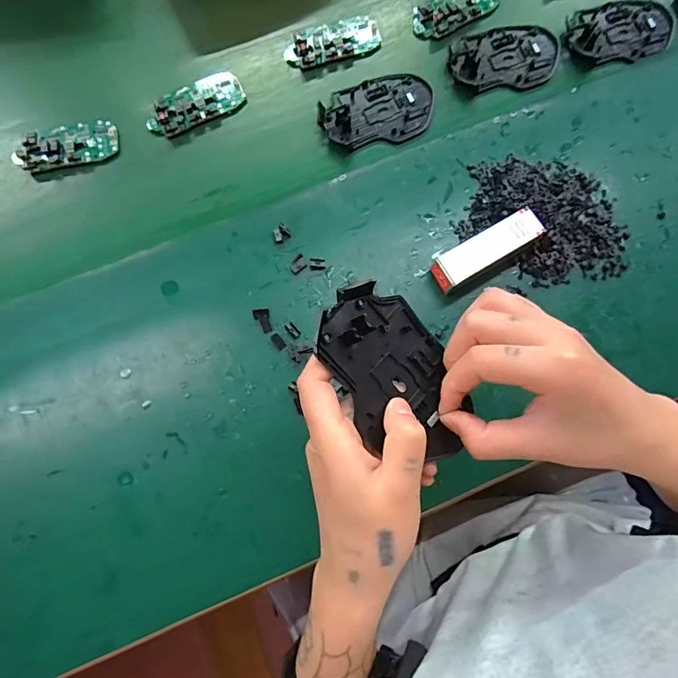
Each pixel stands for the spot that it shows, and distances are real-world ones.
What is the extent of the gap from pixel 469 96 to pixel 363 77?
0.107 metres

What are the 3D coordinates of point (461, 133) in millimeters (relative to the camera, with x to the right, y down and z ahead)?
(117, -197, 422)

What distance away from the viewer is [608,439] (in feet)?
0.761

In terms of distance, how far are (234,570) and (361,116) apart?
0.420 m

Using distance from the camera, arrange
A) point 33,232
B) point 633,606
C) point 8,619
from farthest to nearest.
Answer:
1. point 33,232
2. point 8,619
3. point 633,606

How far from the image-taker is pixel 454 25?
0.451 metres

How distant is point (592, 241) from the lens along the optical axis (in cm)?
39.6

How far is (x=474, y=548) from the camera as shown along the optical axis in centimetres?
39.4

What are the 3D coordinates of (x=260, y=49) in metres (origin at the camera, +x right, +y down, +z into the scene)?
(-0.081, -0.300, 0.458)

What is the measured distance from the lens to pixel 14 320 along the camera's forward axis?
38.7cm

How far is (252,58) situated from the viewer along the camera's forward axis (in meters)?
0.455

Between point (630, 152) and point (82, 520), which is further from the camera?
point (630, 152)

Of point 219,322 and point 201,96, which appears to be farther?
point 201,96

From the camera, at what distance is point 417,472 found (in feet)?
0.761

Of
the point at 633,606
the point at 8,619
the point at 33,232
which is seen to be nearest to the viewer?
the point at 633,606

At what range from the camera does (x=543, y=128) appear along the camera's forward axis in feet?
1.388

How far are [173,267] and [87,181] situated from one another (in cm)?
13.5

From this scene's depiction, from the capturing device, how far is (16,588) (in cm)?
34.2

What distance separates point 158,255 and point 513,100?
373mm

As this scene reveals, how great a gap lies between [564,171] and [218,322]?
13.62 inches

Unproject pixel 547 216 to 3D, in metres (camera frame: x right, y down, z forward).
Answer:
(0.189, -0.111, 0.399)

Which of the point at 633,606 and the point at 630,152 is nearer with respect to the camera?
the point at 633,606

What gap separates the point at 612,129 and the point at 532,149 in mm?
81
